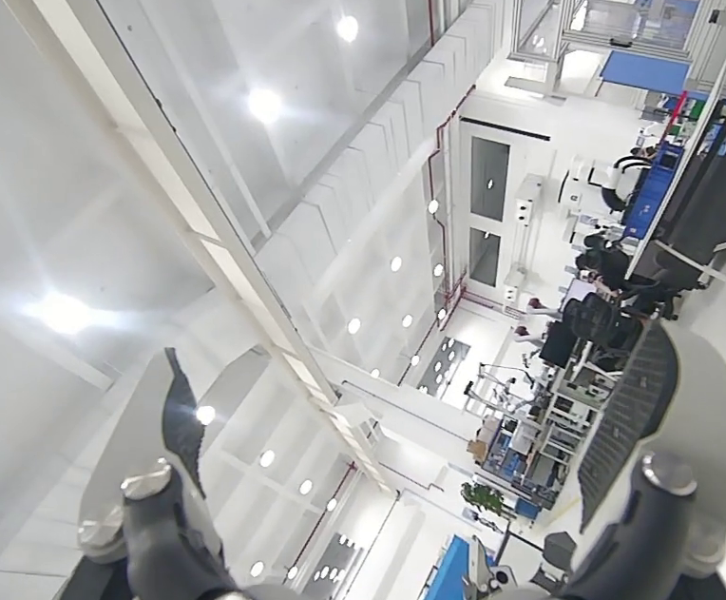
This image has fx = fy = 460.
Looking through the camera, pixel column 432, row 322 is about 722cm away.
Looking through the camera, pixel column 499, row 425 is about 623cm away.
Looking through the camera, pixel column 421, row 526 is about 649cm away.
Looking through the camera, pixel column 363, row 479 is about 708cm away.
Looking through the camera, pixel column 21, row 570 is about 317cm away.
Looking through the camera, pixel column 476, row 137 is about 673cm away.
Pixel column 424, row 426 sits 611cm from the camera.
